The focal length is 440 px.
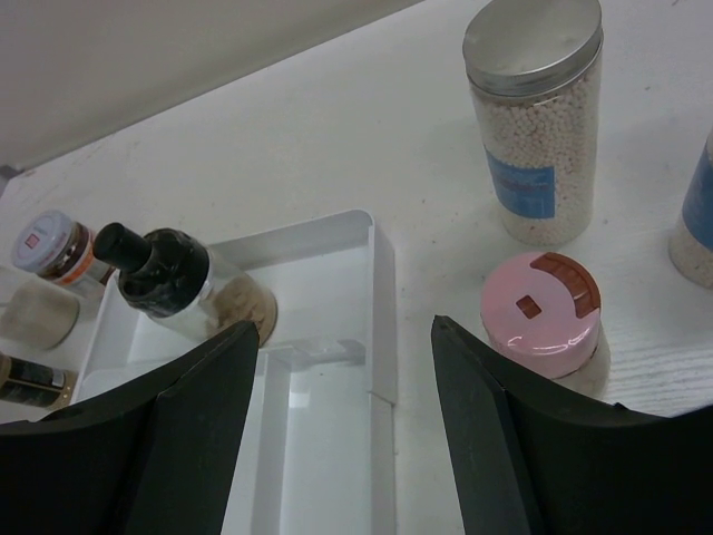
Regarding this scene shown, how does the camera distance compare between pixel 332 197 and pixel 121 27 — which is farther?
pixel 121 27

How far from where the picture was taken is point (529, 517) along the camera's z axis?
0.070 metres

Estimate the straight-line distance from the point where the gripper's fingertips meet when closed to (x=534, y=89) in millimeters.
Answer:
131

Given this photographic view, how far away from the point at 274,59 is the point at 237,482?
0.485 metres

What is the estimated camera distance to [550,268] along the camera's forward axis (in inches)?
7.11

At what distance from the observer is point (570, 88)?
0.613ft

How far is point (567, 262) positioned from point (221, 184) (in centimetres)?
39.0

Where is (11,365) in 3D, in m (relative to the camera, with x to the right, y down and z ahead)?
(-0.301, 0.081, 0.375)

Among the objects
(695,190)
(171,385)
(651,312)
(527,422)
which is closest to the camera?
(527,422)

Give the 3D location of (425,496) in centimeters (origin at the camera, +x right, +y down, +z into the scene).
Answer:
(4.0, 13.4, 25.9)

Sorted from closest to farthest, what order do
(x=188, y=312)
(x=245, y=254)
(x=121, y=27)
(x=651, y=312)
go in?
(x=651, y=312) → (x=188, y=312) → (x=245, y=254) → (x=121, y=27)

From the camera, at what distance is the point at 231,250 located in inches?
14.91

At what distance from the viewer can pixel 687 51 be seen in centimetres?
32.1

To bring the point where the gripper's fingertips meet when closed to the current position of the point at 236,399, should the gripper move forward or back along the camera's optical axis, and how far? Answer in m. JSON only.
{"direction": "back", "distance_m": 0.026}

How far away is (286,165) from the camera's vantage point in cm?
44.5

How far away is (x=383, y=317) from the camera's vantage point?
0.976ft

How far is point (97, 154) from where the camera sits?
63.0cm

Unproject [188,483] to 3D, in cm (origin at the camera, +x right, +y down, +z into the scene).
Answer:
(-3.5, 4.4, 9.0)

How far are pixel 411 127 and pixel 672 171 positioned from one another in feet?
0.674

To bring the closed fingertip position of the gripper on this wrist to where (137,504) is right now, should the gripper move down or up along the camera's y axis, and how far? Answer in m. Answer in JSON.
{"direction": "down", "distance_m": 0.018}

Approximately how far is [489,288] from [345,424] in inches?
6.19

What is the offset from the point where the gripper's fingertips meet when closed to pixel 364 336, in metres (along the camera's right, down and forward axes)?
(0.010, 0.028, 0.171)

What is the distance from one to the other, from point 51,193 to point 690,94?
2.485 ft

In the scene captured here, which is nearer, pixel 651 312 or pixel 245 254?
pixel 651 312

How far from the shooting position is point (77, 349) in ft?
1.475

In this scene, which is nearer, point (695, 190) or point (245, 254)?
point (695, 190)

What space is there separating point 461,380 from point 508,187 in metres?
0.173
